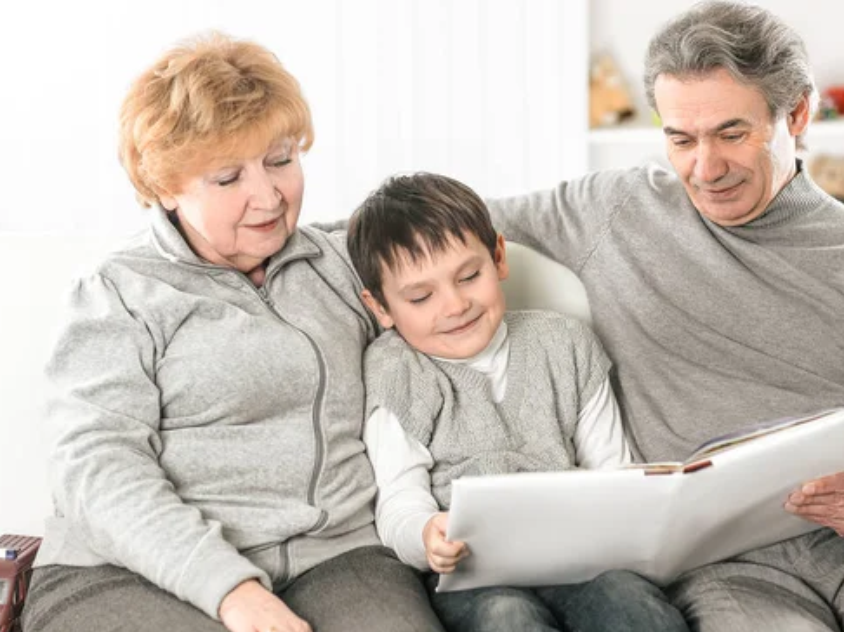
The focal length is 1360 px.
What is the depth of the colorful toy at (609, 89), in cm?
366.0
